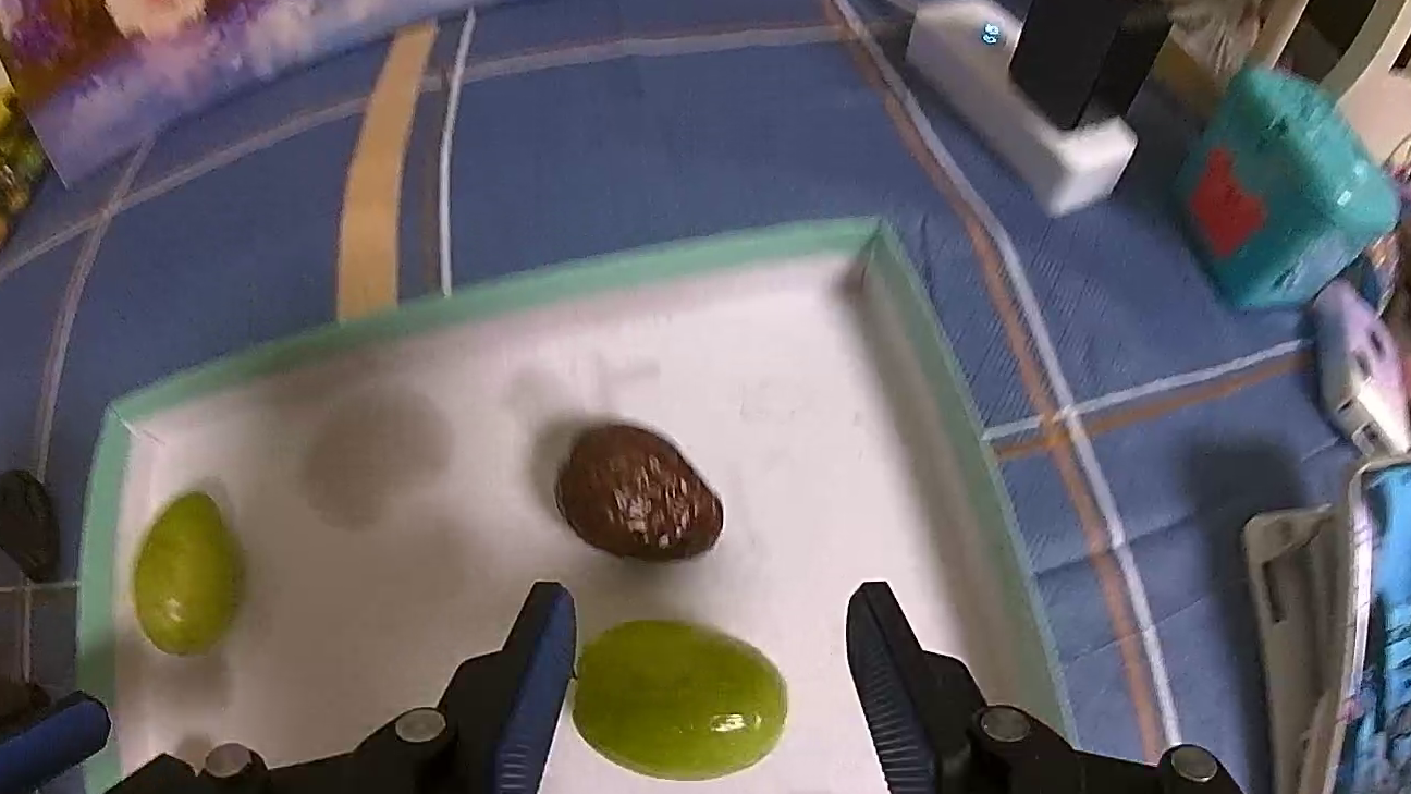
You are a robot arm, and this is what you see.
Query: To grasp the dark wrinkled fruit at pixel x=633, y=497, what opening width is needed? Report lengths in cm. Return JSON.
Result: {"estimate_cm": 4.5}
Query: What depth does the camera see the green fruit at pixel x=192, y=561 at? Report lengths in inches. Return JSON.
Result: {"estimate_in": 6.2}
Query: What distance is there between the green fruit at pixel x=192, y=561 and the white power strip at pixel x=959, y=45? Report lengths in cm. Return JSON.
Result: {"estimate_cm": 35.7}
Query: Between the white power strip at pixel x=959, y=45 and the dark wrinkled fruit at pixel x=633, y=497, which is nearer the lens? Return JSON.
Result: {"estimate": "dark wrinkled fruit"}
